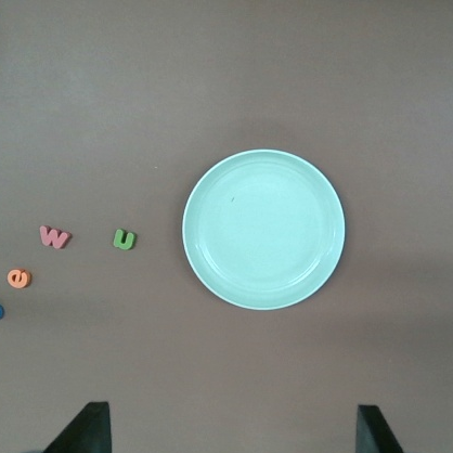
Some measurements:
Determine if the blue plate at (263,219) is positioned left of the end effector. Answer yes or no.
No.
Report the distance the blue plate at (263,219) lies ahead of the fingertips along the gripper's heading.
Roughly 379 mm.
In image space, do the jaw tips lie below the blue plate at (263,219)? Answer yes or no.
Yes.
